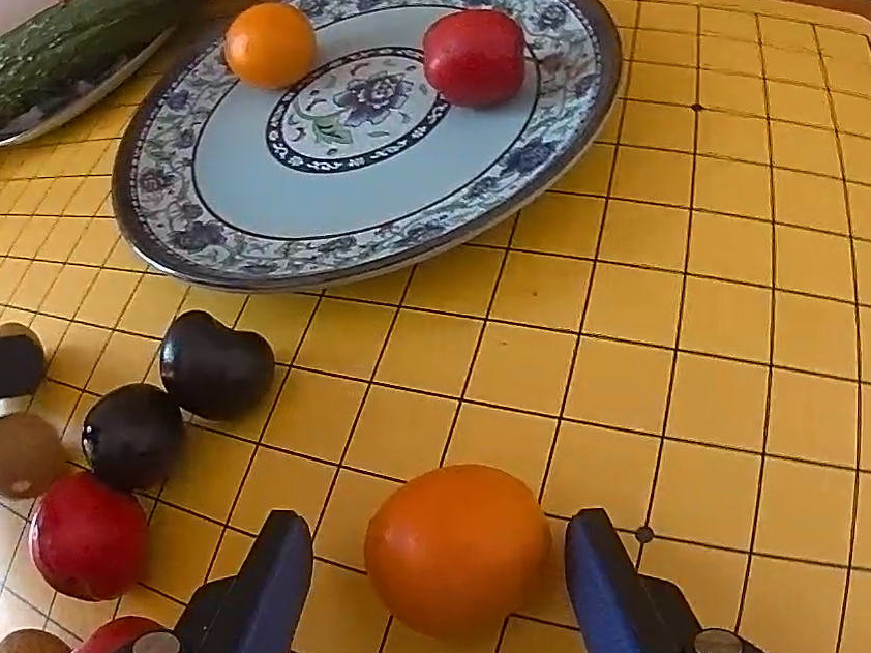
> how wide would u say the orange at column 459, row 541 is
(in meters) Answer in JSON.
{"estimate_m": 0.034}
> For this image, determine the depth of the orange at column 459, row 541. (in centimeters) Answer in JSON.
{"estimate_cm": 10.8}
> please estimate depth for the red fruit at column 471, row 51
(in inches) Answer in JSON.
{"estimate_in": 6.6}
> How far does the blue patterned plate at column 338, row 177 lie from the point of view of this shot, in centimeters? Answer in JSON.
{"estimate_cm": 18.8}
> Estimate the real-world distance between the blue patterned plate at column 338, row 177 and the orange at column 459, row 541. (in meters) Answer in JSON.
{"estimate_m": 0.124}
